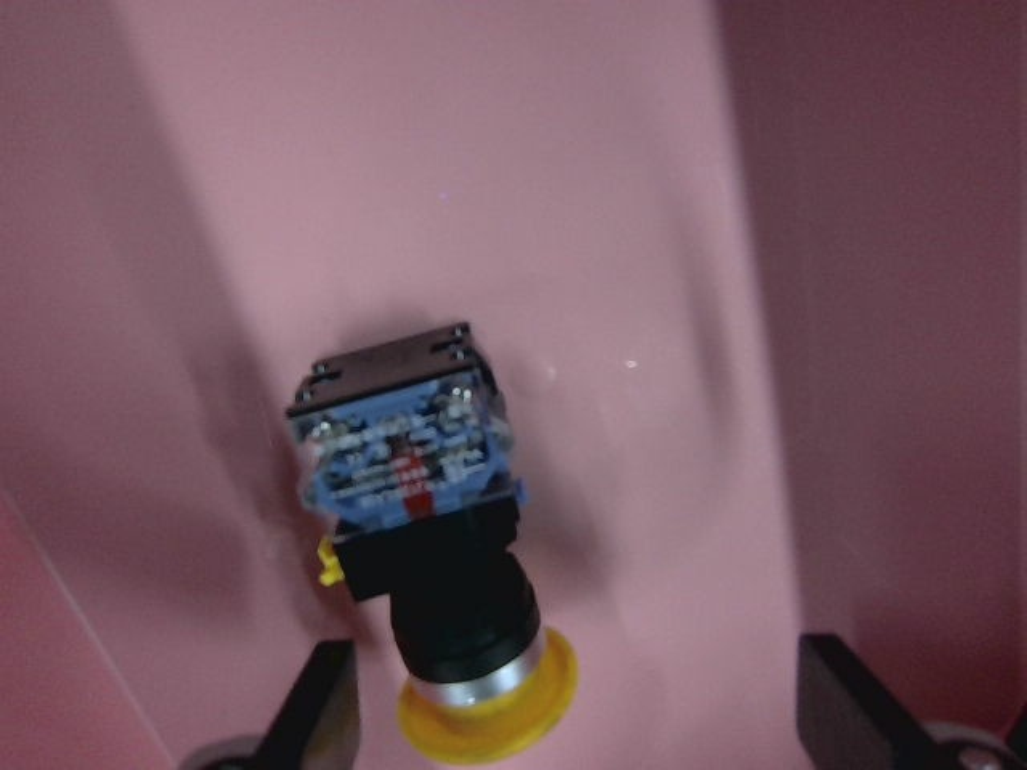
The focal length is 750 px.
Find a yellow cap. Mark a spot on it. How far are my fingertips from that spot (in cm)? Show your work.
Where the fingertips would meet: at (571, 656), depth ≈ 16.0 cm
Yellow cap: at (498, 729), depth ≈ 14.2 cm
Forward = object depth - fingertip depth = 14.2 - 16.0 = -1.8 cm
Right of the fingertips ≈ -1.5 cm
Down from the fingertips ≈ 0.7 cm
Distance = √(forward² + right² + down²) = √((-1.8)² + (-1.5)² + 0.7²) = 2.4 cm
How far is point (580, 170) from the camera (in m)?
0.138
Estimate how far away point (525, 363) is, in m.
0.150
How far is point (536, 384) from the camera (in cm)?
15.2
